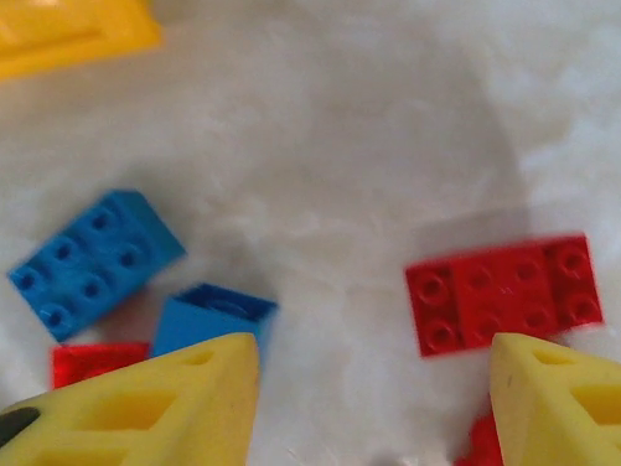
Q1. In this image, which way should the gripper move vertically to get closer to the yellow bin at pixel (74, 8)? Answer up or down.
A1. Up.

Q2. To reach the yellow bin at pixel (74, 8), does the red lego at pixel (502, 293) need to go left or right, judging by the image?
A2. Left.

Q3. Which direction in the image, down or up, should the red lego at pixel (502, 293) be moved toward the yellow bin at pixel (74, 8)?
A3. Up.

